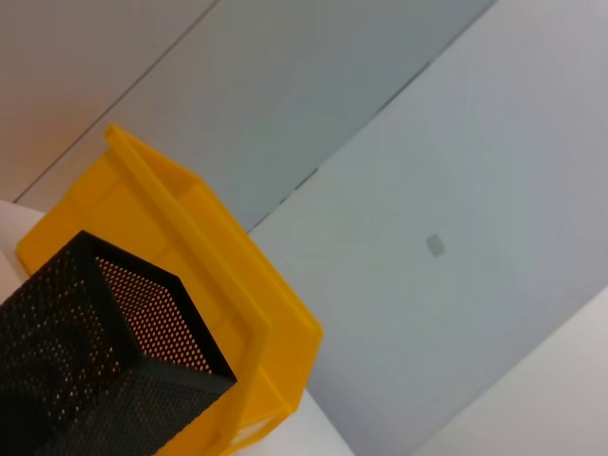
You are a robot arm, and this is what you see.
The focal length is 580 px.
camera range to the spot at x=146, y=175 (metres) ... 0.388
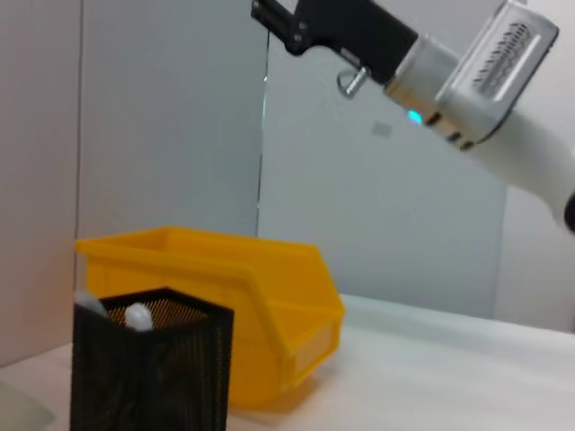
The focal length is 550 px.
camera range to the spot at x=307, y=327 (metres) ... 0.535
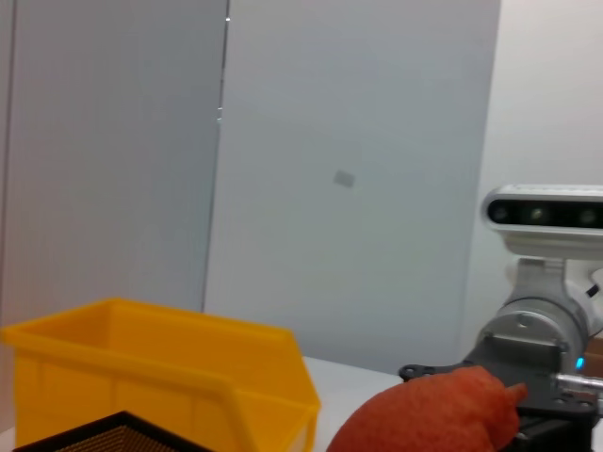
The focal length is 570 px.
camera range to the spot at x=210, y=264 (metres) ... 0.888
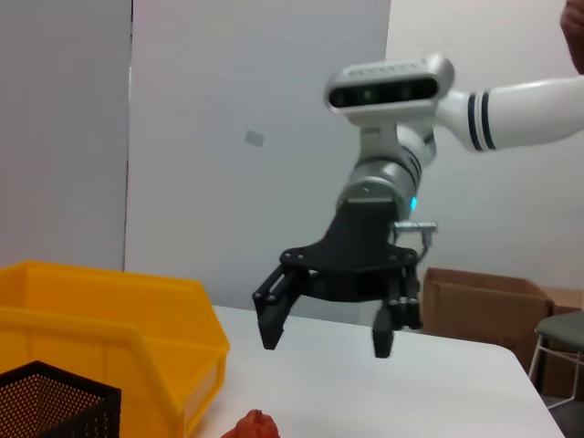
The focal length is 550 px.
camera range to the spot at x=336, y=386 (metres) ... 0.612
